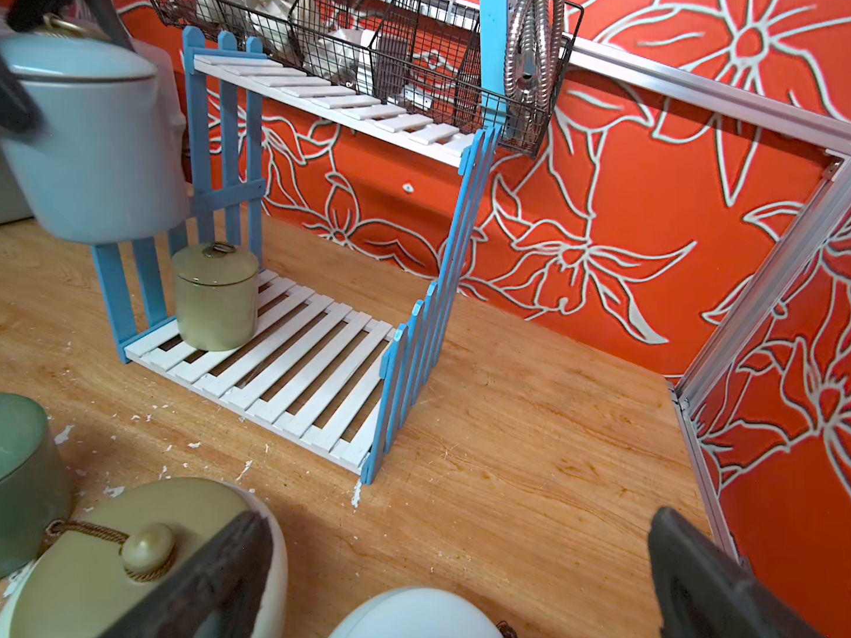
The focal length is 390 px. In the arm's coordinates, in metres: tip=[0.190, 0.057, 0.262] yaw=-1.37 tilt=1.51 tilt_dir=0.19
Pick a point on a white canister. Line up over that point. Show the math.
White canister: at (409, 628)
Spot straight below the gripper: below the picture
Offset right in the picture ≈ 0.012 m
Offset up in the picture ≈ 0.036 m
Picture right, in the arm's axes = (cos(yaw), sin(yaw)) = (cos(-1.37), sin(-1.37)) = (0.199, -0.980)
Picture up, in the arm's axes = (-sin(yaw), cos(yaw)) = (0.980, 0.199)
Move = offset right · picture right + offset up · picture up = 0.012 · (0.199, -0.980) + 0.036 · (0.980, 0.199) = (0.038, -0.005) m
New position = tip + move = (0.190, 0.057) + (0.038, -0.005) = (0.228, 0.052) m
Distance to move = √(0.038² + (-0.005)²) = 0.038 m
Already lined up (within 0.02 m)? 0.038 ≥ 0.02, so no
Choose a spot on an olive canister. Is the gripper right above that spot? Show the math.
Olive canister: at (218, 296)
Spot straight below the gripper: below the picture
Offset right in the picture ≈ -0.210 m
Offset up in the picture ≈ 0.289 m
Picture right, in the arm's axes = (cos(yaw), sin(yaw)) = (cos(-1.37), sin(-1.37)) = (0.199, -0.980)
Picture up, in the arm's axes = (-sin(yaw), cos(yaw)) = (0.980, 0.199)
Move = offset right · picture right + offset up · picture up = -0.210 · (0.199, -0.980) + 0.289 · (0.980, 0.199) = (0.241, 0.263) m
New position = tip + move = (0.190, 0.057) + (0.241, 0.263) = (0.431, 0.320) m
Distance to move = √(0.241² + 0.263²) = 0.357 m
Lined up (within 0.02 m)? 0.357 ≥ 0.02, so no
